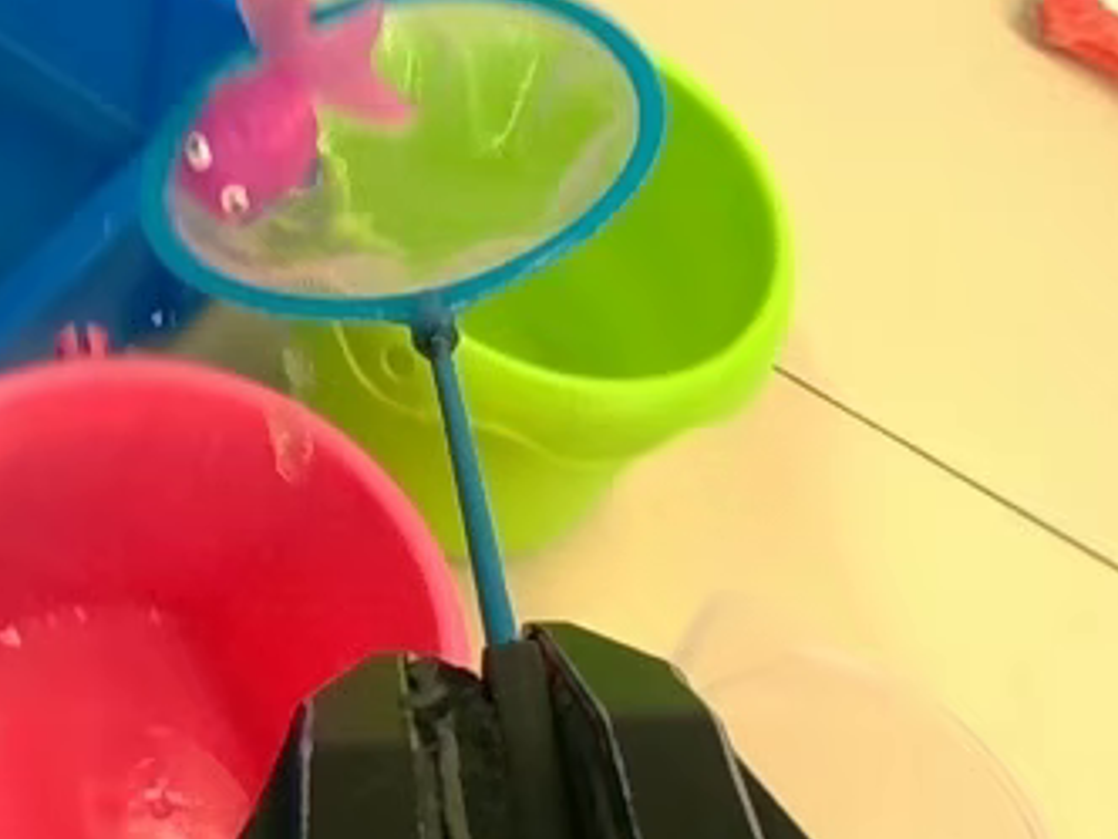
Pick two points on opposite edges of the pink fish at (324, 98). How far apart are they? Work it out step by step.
Actual size: about 2.7 cm
Opposite edges: (236, 74), (401, 120)
Apparent size = sqrt((401 - 236)^2 + (120 - 74)^2) = 171 px
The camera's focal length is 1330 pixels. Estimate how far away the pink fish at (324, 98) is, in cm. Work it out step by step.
Distance = focal length * actual size / apparent size = 1330 * 2.7 / 171 = 21.0 cm
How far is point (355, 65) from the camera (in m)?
0.207
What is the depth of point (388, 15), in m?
0.207
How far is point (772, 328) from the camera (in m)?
0.267
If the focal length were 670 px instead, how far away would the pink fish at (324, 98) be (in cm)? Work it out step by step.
Distance = focal length * actual size / apparent size = 670 * 2.7 / 171 = 10.6 cm
